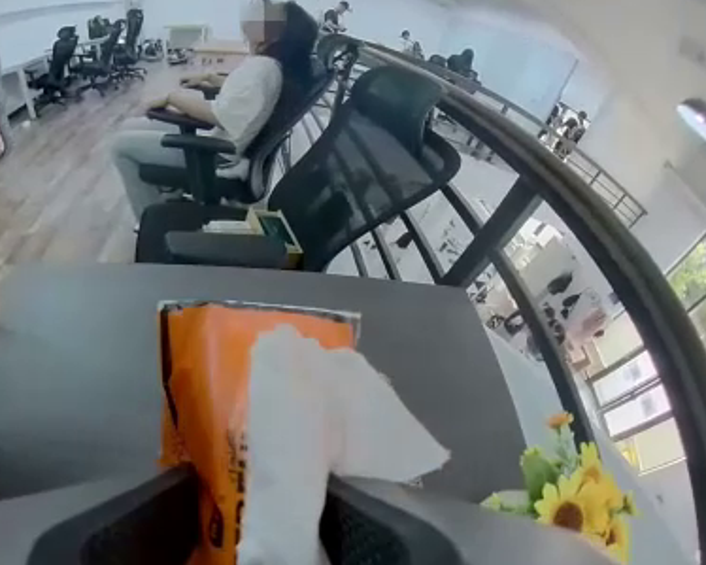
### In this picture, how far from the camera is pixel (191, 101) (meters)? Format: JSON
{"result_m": 0.809}

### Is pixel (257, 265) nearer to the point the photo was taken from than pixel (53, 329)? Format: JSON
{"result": false}

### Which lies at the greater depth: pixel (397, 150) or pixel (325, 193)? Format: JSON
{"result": "pixel (325, 193)"}

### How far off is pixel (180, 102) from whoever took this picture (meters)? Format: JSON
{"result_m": 0.790}

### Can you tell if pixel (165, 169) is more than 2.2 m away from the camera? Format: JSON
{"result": false}

